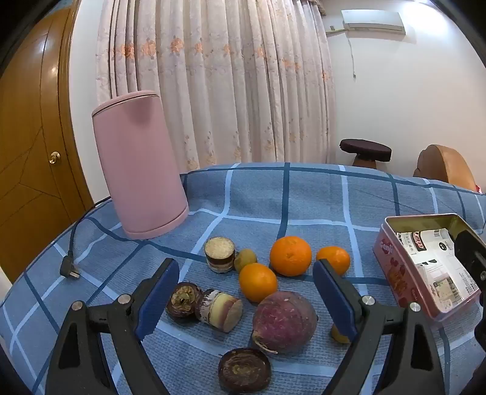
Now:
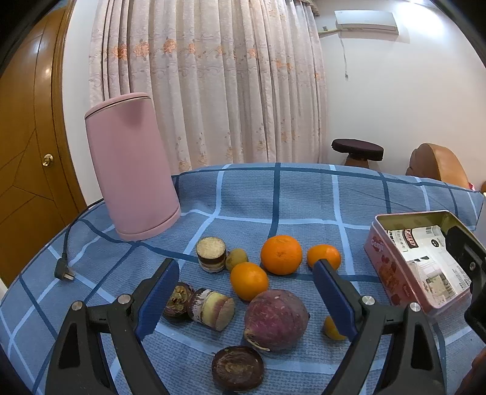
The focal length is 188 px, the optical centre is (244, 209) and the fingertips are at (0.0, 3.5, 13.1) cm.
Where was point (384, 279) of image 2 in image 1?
[392, 282]
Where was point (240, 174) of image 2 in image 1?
[249, 173]
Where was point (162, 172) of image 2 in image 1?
[170, 171]
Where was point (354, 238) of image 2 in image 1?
[363, 240]
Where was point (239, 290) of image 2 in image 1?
[247, 291]
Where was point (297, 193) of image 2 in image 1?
[306, 194]
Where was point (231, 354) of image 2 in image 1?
[238, 356]
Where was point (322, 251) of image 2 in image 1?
[331, 253]
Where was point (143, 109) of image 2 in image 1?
[151, 108]
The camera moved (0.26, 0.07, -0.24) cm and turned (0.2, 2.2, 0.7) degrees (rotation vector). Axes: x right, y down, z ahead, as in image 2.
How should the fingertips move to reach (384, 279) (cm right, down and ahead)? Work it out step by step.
Same point in image 1: (392, 282)
Lens distortion: too large to triangulate
Depth by eye ~ 15.5 cm
Right of the camera ~ 15.7 cm
Down from the camera ~ 7.8 cm
Offset = (right, down, depth) - fingertips = (15.7, 7.8, 15.5) - (0.0, 3.5, 13.1) = (15.7, 4.3, 2.4) cm
Is that point where the fingertips would close? no
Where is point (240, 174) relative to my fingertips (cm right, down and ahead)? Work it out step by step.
Same point in image 1: (249, 173)
Lens distortion: small
Without the rotation = (249, 173) rotated by (-0.2, -2.2, -0.7) degrees = (241, 174)
Disparity in x = 241 - 240 = 1 px, too small to triangulate
Depth by eye ~ 34.1 cm
Right of the camera = (x - centre x) * depth / focal length = (240 - 244) * 34.1 / 188 = -0.7 cm
Down from the camera = (y - centre y) * depth / focal length = (174 - 209) * 34.1 / 188 = -6.3 cm
Offset = (right, down, depth) - fingertips = (-0.7, -6.3, 34.1) - (0.0, 3.5, 13.1) = (-0.7, -9.8, 21.0) cm
Is that point where the fingertips would close? no
